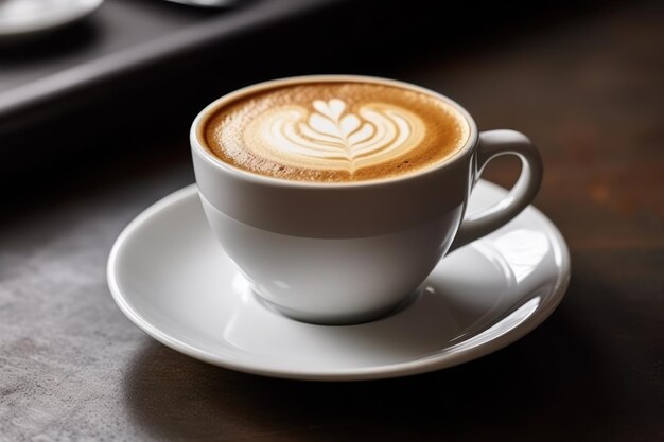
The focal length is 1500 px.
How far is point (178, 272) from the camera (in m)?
0.541
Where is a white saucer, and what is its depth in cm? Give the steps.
Pixel: (283, 347)
Edge pixels: (115, 296), (557, 302)
Span in the image = √((557 - 115)² + (302 - 296)²) = 442 px
Real span ≈ 15.3 cm
Depth = focal length · real span / span in the image = 1500 · 15.3 / 442 = 51.9 cm
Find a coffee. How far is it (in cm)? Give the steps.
Pixel: (335, 130)
Edge pixels: (204, 133), (469, 130)
Span in the image = √((469 - 204)² + (133 - 130)²) = 265 px
Real span ≈ 9.3 cm
Depth = focal length · real span / span in the image = 1500 · 9.3 / 265 = 52.6 cm
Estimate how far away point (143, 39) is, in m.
0.695
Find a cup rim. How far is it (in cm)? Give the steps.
Pixel: (324, 184)
Edge pixels: (190, 134), (476, 131)
Span in the image = √((476 - 190)² + (134 - 131)²) = 286 px
Real span ≈ 9.7 cm
Depth = focal length · real span / span in the image = 1500 · 9.7 / 286 = 50.9 cm
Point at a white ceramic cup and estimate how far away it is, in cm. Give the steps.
Pixel: (352, 222)
Edge pixels: (215, 234), (534, 196)
Span in the image = √((534 - 215)² + (234 - 196)²) = 321 px
Real span ≈ 10.6 cm
Depth = focal length · real span / span in the image = 1500 · 10.6 / 321 = 49.5 cm
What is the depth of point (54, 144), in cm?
63.7
